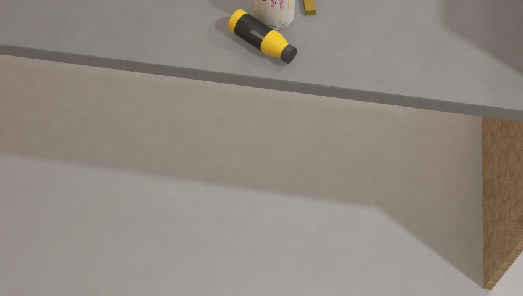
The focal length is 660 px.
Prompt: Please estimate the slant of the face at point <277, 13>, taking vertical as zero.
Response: 0°.

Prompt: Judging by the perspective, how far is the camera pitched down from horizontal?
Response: 58°.

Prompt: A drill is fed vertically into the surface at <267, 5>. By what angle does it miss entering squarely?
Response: 90°.

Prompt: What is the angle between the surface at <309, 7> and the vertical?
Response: 89°.

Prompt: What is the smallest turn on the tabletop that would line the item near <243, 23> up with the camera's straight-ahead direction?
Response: 48°.

